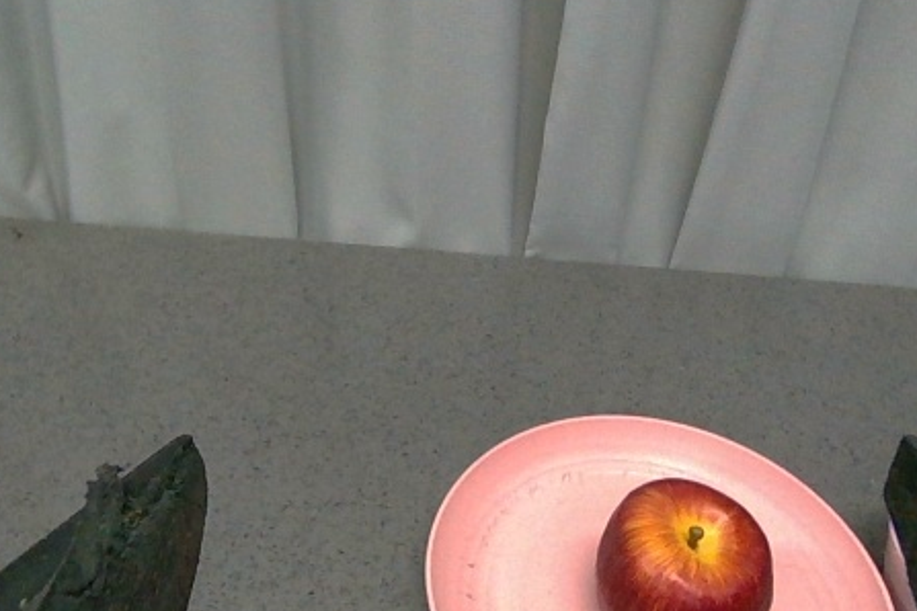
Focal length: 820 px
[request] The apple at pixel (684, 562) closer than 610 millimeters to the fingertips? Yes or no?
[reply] yes
